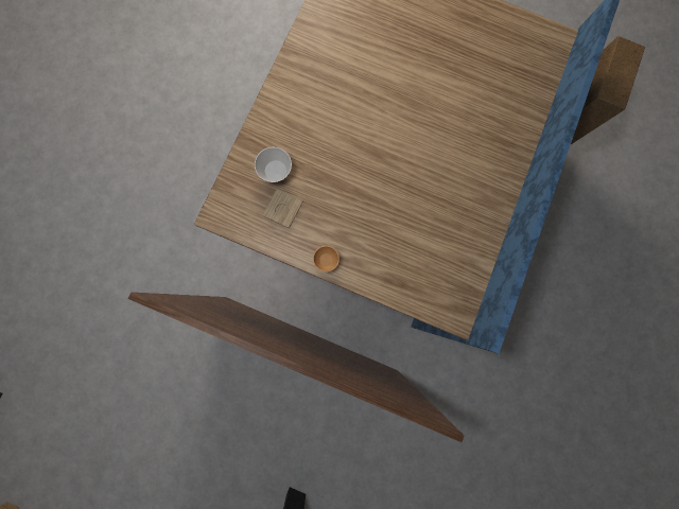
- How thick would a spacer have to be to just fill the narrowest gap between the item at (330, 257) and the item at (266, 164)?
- 241 millimeters
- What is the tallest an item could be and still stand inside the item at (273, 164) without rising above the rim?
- 53 millimeters
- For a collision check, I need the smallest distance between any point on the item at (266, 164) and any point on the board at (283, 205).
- 22 millimeters
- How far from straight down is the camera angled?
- 8 deg
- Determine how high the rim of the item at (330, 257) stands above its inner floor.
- 32 millimeters
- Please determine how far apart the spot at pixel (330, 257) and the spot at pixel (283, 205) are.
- 228 millimeters
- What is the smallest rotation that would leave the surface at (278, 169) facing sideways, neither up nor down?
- 89 deg
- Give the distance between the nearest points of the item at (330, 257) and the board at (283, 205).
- 119 millimeters
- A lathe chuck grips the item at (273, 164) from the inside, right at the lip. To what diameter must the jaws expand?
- 111 millimeters
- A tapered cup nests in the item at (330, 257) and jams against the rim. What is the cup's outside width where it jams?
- 76 millimeters
